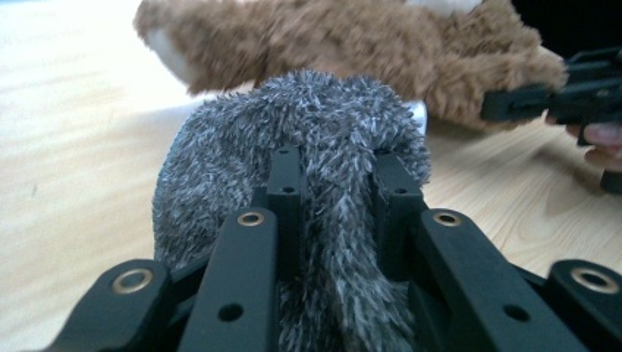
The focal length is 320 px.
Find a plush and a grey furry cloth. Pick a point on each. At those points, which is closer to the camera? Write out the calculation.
Plush: pixel (449, 50), depth: about 25.9 cm
Grey furry cloth: pixel (344, 119), depth: about 10.7 cm
Compare the depths: 10.7 < 25.9
Closer: grey furry cloth
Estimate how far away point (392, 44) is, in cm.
23.1
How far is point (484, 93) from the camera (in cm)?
24.1
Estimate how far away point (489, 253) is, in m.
0.063
